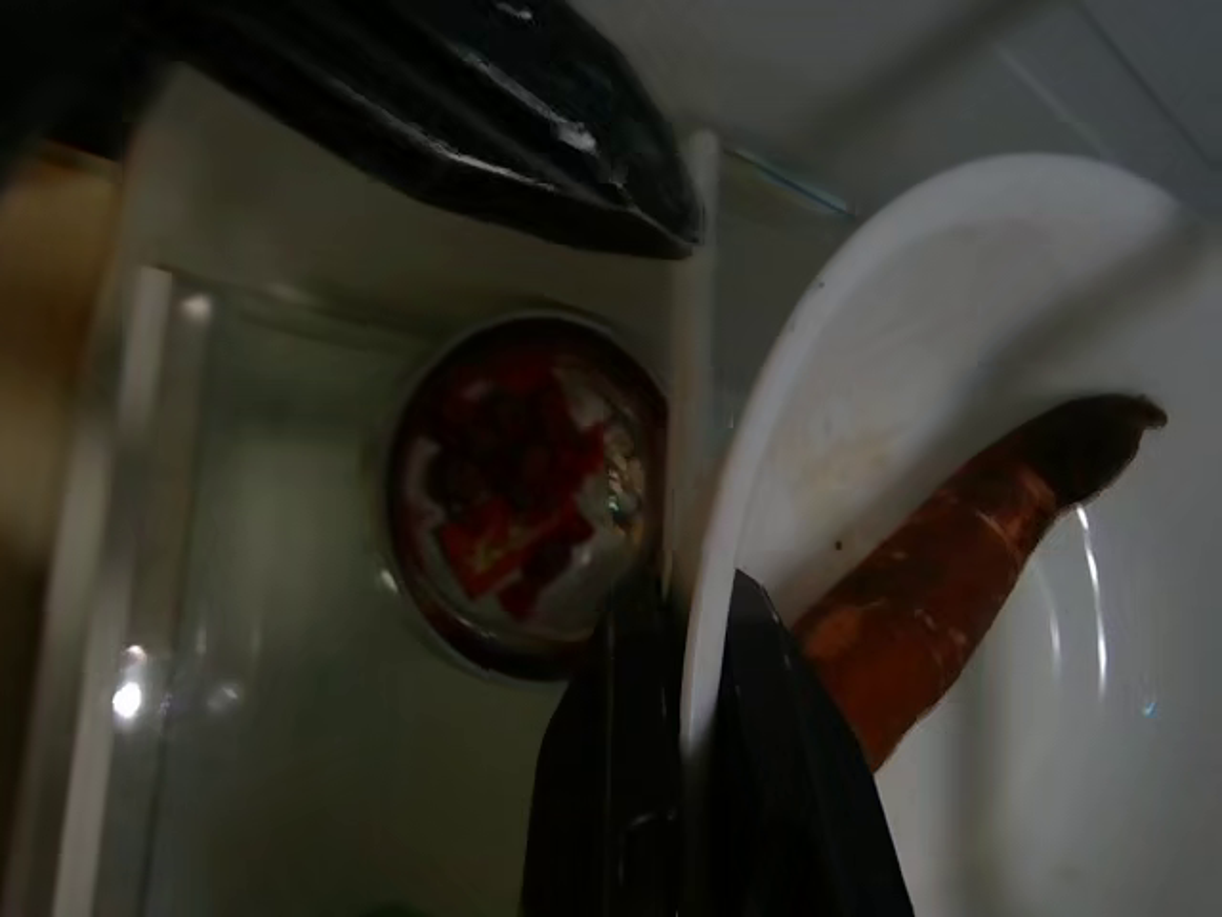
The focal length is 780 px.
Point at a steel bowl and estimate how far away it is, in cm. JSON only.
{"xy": [520, 488], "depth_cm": 39.9}
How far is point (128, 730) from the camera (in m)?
0.32
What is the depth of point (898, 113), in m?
0.21
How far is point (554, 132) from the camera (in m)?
0.08
